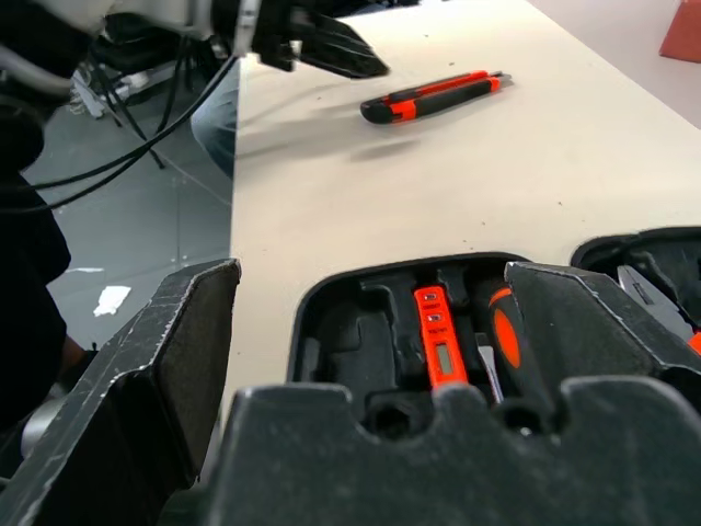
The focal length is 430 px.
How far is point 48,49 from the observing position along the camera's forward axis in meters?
0.308

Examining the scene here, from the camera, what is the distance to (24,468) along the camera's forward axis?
0.164 feet

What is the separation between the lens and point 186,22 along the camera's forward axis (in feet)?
1.095

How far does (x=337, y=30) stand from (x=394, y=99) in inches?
2.92

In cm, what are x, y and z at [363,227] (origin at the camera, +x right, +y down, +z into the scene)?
(1.3, -2.3, 31.0)

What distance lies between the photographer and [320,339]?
9.31 inches

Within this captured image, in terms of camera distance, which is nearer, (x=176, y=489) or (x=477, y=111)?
(x=176, y=489)

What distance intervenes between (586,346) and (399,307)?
16.5 centimetres

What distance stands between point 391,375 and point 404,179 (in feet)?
0.561

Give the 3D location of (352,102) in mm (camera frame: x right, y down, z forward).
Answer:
(7, -159, 438)

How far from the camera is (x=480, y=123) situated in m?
0.385

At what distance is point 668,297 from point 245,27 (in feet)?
1.092

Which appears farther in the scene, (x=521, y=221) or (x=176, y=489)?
(x=521, y=221)

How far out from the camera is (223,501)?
1.58 inches

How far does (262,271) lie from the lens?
29.4 centimetres

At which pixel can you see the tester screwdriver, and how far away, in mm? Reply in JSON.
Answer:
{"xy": [438, 346], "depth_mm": 217}

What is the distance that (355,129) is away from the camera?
15.72 inches
